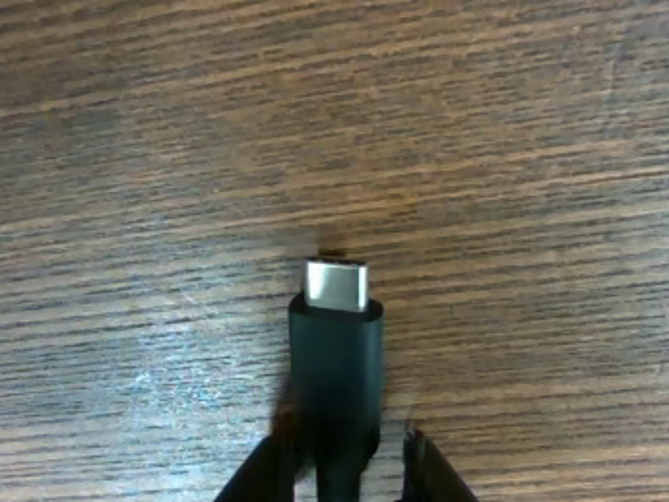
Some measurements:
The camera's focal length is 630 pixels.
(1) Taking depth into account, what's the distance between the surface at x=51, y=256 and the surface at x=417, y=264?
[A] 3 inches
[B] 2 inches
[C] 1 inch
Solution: [B] 2 inches
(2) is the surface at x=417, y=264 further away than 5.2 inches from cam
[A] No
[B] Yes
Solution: [A] No
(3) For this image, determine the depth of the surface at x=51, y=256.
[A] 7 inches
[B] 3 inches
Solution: [B] 3 inches
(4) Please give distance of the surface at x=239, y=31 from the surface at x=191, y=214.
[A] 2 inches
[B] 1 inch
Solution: [B] 1 inch
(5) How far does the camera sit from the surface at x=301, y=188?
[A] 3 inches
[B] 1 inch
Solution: [A] 3 inches
